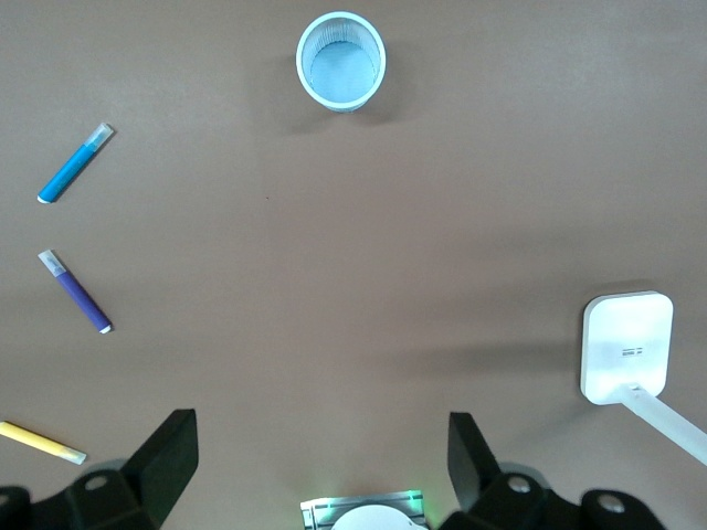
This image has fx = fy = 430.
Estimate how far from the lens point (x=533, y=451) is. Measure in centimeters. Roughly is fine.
About 67cm.

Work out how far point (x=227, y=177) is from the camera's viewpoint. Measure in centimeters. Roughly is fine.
About 55cm.

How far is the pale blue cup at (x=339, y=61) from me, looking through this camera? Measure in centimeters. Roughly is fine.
About 51cm.

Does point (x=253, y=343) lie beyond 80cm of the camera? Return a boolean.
False

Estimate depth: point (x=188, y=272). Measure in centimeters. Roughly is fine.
About 59cm.

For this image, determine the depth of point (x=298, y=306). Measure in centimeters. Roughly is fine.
About 60cm.

